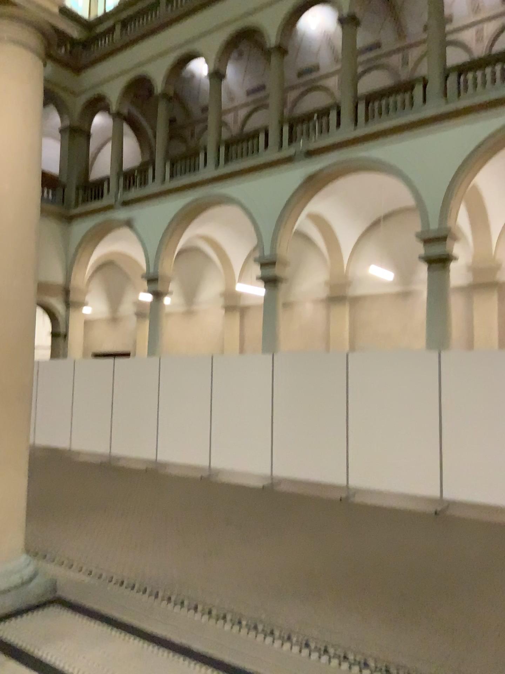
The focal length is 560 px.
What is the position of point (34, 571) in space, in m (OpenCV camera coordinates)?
(-1.48, 1.60, 3.81)

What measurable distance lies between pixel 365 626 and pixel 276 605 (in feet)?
1.99

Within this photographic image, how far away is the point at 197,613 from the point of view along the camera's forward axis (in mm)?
3729

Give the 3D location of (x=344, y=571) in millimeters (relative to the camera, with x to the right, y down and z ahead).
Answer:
(685, 1778, 4242)

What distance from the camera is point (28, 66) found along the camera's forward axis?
4.14m

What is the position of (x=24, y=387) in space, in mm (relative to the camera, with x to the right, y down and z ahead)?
(-1617, 365, 3963)

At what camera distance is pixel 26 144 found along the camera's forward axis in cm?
405

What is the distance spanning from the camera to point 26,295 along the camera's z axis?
3.99 metres

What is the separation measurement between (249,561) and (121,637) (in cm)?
125

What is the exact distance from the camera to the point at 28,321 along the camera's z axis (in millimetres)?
4008

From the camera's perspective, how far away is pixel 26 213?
4043 mm

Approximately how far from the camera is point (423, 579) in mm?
4082

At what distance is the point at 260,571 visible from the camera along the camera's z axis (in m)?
4.27

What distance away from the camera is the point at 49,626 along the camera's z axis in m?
3.47
